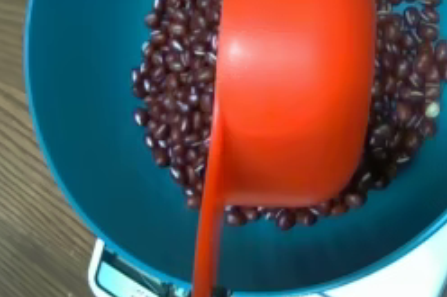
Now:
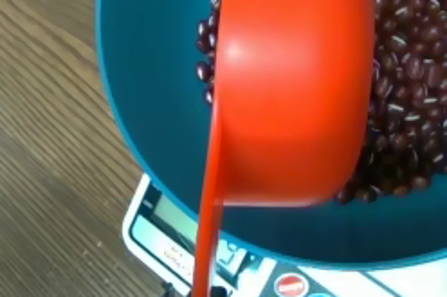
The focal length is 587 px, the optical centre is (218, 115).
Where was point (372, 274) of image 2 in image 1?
[327, 293]
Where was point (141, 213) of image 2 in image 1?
[104, 260]
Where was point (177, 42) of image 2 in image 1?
[112, 91]
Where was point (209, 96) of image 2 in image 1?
[149, 139]
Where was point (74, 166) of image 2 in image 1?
[37, 220]
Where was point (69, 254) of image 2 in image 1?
out of view
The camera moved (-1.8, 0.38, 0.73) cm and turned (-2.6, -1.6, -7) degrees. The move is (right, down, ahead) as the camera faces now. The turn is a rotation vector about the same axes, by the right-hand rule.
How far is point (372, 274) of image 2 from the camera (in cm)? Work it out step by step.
In image 1: (327, 293)
Lens distortion: small
Corrected for the turn = (327, 293) rotated by (2.6, 1.6, 7) degrees = (322, 278)
Parallax in x = 322 - 372 = -50 px
Pixels from centre = 322 - 218 = 104 px
Depth = (focal length × move right - pixels from centre × move ahead) / parallax = (587 × (-1.8) - 104 × 0.73) / (-50) = (-1056.6 - 75.92) / (-50) = -1132.52 / (-50) = 22.7 cm
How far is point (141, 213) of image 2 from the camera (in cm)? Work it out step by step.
In image 1: (104, 260)
Lens distortion: small
Corrected for the turn = (104, 260) rotated by (2.6, 1.6, 7) degrees = (107, 218)
Parallax in x = 107 - 141 = -34 px
Pixels from centre = 107 - 218 = -111 px
Depth = (focal length × move right - pixels from centre × move ahead) / parallax = (587 × (-1.8) - (-111) × 0.73) / (-34) = (-1056.6 - (-81.03)) / (-34) = -975.57 / (-34) = 28.7 cm
